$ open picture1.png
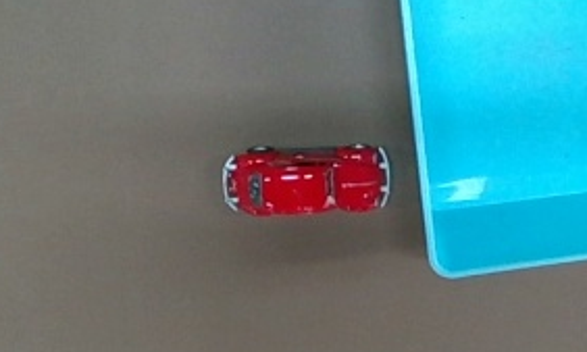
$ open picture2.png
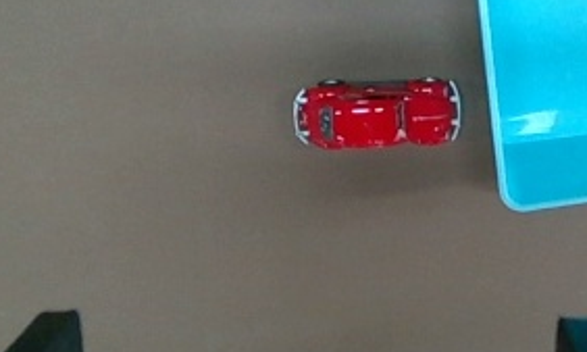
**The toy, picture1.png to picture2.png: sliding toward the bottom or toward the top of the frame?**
toward the top

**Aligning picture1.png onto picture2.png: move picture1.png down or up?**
up

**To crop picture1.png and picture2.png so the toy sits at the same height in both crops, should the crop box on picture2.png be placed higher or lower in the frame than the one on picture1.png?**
higher

